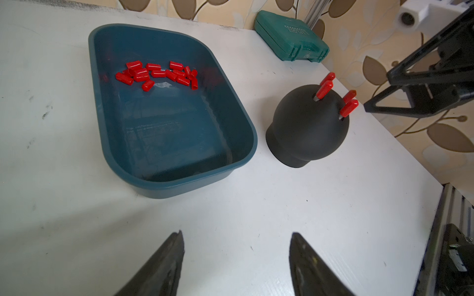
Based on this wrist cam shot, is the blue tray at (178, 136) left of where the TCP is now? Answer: yes
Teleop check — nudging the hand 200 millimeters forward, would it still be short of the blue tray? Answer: no
